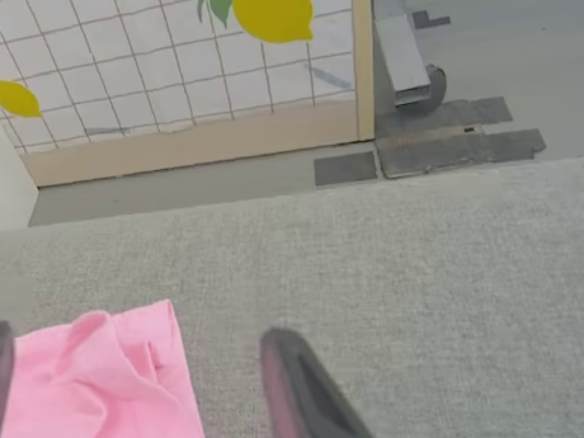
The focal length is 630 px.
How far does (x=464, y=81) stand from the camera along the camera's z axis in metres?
0.923

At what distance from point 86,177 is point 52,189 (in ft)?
0.225

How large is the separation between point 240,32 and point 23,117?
30.4cm

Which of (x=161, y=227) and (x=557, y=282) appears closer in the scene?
(x=557, y=282)

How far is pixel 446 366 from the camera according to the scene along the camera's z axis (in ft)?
0.720

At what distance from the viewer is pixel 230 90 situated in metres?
0.780

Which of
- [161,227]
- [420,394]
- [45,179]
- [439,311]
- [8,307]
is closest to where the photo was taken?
[420,394]

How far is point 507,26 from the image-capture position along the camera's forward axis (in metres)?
0.950

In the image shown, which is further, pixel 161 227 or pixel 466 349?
pixel 161 227

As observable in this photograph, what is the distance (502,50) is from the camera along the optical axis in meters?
0.944

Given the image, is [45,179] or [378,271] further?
[45,179]

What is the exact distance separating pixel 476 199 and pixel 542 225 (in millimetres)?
27

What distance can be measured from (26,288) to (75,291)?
2.7 cm

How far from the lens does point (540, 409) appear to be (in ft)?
0.676

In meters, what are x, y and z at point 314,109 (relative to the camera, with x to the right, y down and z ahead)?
(0.023, -0.129, 0.806)

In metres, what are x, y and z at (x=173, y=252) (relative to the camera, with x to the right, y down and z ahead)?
(-0.051, 0.014, 0.279)

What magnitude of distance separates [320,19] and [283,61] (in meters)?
0.060

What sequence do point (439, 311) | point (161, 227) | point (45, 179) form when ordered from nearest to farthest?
point (439, 311), point (161, 227), point (45, 179)

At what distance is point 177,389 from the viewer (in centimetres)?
21.1

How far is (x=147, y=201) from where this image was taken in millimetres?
843

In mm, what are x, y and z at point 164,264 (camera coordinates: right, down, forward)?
(-54, 19, 272)

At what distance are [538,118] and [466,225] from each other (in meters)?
0.644

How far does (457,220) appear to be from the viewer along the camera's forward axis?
10.72 inches
